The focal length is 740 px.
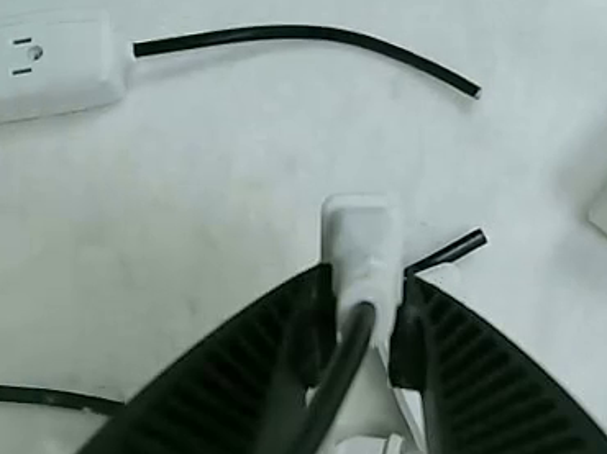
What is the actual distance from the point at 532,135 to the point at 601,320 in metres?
0.069

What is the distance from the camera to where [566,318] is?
0.228m

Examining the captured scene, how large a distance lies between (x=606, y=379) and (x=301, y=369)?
0.139 metres

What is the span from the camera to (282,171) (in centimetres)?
26.7

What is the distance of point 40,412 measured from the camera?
0.253 m

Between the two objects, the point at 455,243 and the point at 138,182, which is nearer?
the point at 455,243

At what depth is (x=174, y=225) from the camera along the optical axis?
0.879ft

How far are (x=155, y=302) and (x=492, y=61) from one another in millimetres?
147

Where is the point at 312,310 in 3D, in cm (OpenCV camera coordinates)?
(0.2, 1.4, 12.5)

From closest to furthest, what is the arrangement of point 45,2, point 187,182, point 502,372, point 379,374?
point 502,372
point 379,374
point 187,182
point 45,2

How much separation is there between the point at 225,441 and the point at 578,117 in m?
0.200

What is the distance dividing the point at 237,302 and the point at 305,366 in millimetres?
133

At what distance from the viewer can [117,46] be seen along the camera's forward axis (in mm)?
280

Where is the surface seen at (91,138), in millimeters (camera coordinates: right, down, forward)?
(-78, -33, 287)

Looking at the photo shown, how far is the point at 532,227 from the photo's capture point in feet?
0.791

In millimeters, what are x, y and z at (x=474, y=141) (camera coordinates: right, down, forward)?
(60, -30, 256)

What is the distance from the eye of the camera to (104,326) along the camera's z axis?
25.9 cm

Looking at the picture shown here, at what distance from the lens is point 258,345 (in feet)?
0.380

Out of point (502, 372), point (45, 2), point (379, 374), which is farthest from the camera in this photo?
point (45, 2)

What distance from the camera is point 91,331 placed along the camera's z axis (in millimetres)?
259

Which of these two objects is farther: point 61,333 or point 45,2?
point 45,2

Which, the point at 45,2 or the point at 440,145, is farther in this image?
the point at 45,2

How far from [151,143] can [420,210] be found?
0.339ft
